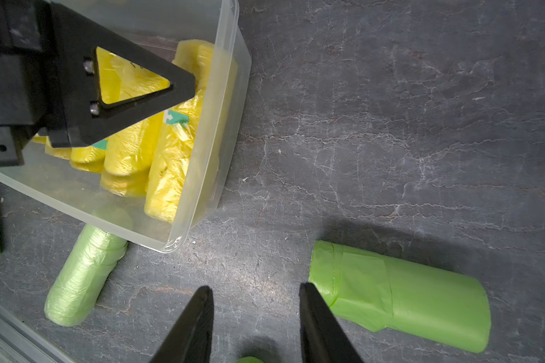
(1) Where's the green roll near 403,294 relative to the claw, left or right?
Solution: Right.
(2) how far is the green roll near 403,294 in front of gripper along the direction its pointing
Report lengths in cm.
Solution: ~6.0 centimeters.
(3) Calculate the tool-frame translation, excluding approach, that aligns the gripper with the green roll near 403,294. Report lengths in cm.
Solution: 11.3 centimeters right and 7.2 centimeters down.
